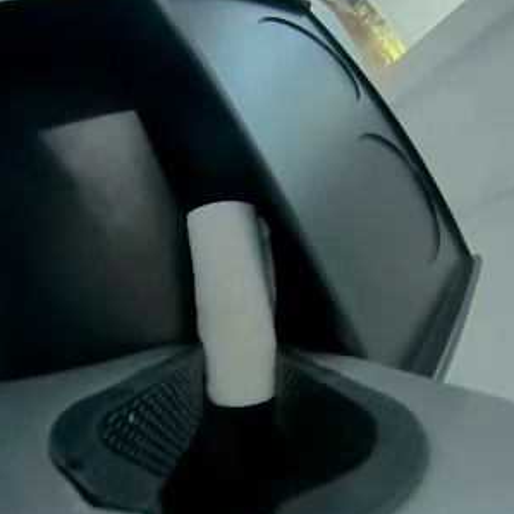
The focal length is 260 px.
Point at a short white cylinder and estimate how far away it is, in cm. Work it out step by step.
Position in the image: (231, 293)
Edges: (197, 309), (270, 299)
Size in pixels = sqrt((270 - 197)^2 + (309 - 299)^2) = 74 px
Physical size: about 2.9 cm
Depth = focal length * physical size / size in pixels = 260 * 2.9 / 74 = 10.2 cm
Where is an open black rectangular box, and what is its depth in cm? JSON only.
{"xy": [4, 189], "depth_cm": 9.8}
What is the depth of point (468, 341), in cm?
34.5
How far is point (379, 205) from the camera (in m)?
0.122
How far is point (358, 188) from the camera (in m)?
0.119
